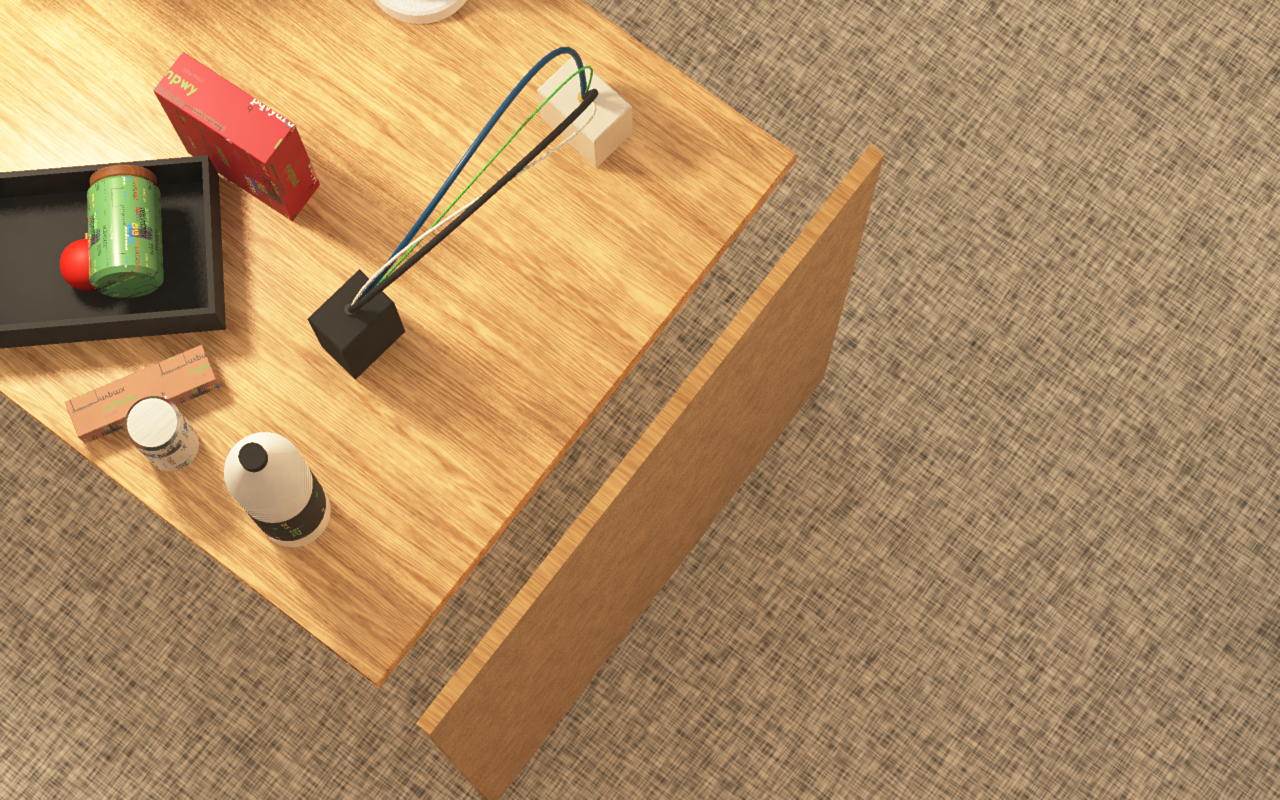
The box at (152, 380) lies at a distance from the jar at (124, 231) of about 0.18 m.
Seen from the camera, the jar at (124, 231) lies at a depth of 2.87 m.
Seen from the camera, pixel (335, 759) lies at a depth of 3.76 m.
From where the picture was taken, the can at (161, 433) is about 2.82 m away.
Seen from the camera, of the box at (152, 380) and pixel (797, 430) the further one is pixel (797, 430).
